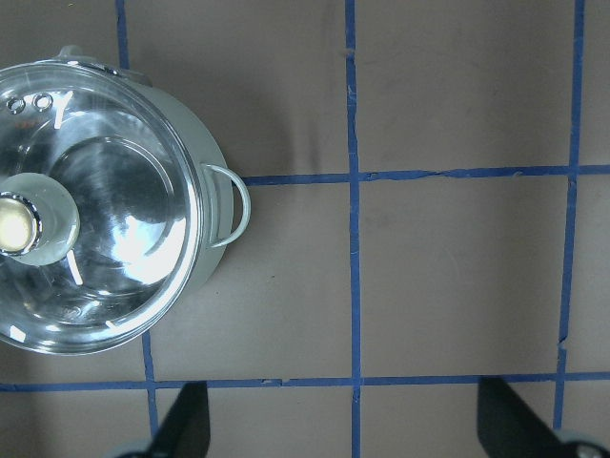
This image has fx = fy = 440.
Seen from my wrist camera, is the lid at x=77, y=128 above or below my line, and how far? Up: 12.9 centimetres
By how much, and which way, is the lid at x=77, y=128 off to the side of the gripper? Left: 22.8 centimetres
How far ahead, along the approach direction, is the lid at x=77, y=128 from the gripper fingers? 26.5 centimetres
